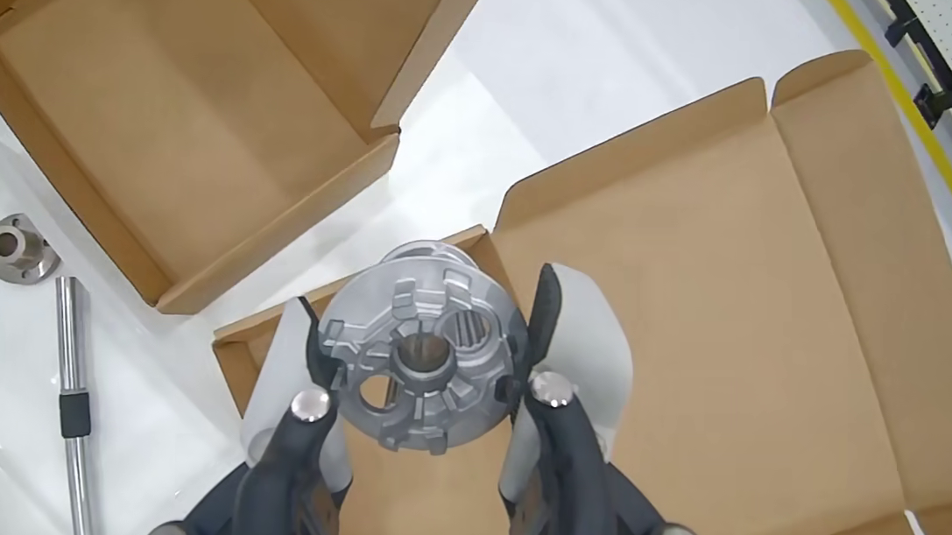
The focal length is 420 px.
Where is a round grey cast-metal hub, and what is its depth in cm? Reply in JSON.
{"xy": [421, 365], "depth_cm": 10.9}
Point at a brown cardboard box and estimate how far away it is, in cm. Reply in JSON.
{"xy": [729, 362], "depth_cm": 28.2}
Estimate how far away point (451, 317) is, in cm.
10.8
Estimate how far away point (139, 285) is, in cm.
26.0
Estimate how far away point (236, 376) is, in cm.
28.4
